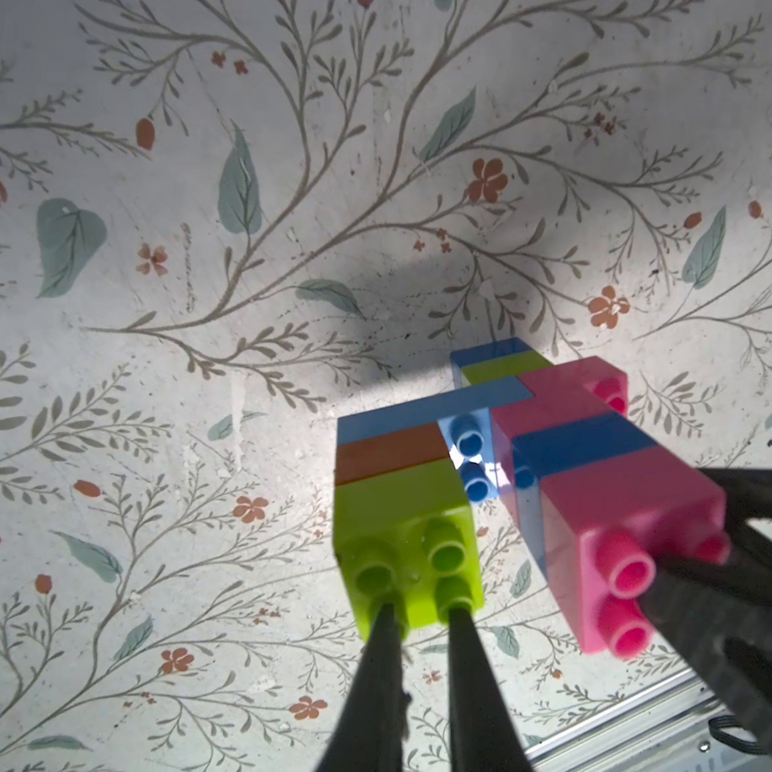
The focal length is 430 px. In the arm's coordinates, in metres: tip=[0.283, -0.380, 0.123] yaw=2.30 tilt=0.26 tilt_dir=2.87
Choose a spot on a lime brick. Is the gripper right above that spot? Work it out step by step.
Lime brick: at (403, 509)
Spot straight below the gripper: (435, 618)
Error right in the image ≈ -0.006 m
Error up in the image ≈ 0.022 m
Image right, in the arm's axes = (cos(yaw), sin(yaw)) = (cos(2.30), sin(2.30)) = (-0.666, 0.746)
Image up, in the arm's axes = (-sin(yaw), cos(yaw)) = (-0.746, -0.666)
Move = error right × image right + error up × image up = -0.006 × (-0.666, 0.746) + 0.022 × (-0.746, -0.666) = (-0.012, -0.019) m
Goal = tip + move = (0.283, -0.380) + (-0.012, -0.019) = (0.271, -0.399) m
Length of the move = √((-0.012)² + (-0.019)²) = 0.022 m
Lined up (within 0.02 m)? 0.022 ≥ 0.02, so no
